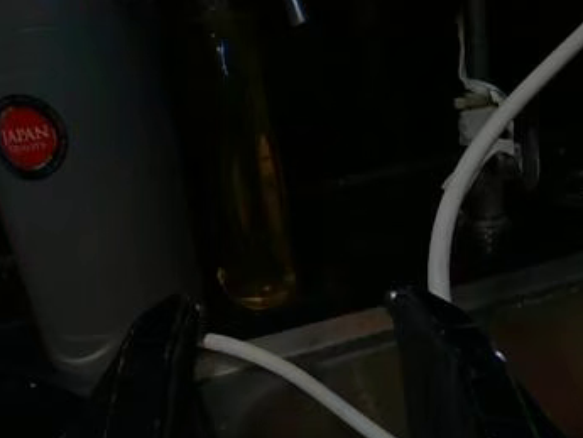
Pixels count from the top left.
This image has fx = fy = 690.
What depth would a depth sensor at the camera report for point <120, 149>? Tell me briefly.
Maybe 0.381 m.
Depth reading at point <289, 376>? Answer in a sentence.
I'd say 0.449 m.
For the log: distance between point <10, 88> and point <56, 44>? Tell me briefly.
About 0.034 m.
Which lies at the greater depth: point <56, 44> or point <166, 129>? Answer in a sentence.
It's point <166, 129>.
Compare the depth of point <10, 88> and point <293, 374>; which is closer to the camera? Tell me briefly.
Going with point <10, 88>.
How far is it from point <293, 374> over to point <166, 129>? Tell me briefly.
Somewhere around 0.177 m.
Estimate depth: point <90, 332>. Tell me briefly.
0.409 m from the camera.
